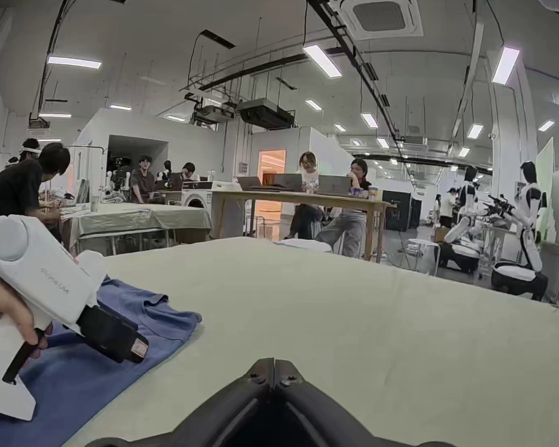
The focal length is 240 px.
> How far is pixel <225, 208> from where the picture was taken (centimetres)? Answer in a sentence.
From the viewpoint of this photo, pixel <225, 208> is 254.1 cm away.
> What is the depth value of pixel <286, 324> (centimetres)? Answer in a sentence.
The camera sees pixel <286, 324> at a depth of 37.9 cm.
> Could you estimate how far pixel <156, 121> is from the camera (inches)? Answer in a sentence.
Pixel <156, 121> sits 244.0 in from the camera.
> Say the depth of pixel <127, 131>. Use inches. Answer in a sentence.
Pixel <127, 131> lies at roughly 220.1 in from the camera.
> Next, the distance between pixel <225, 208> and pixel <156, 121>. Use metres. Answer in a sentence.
Going straight from pixel <225, 208> to pixel <156, 121> covers 5.629 m.
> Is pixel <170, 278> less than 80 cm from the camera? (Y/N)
Y
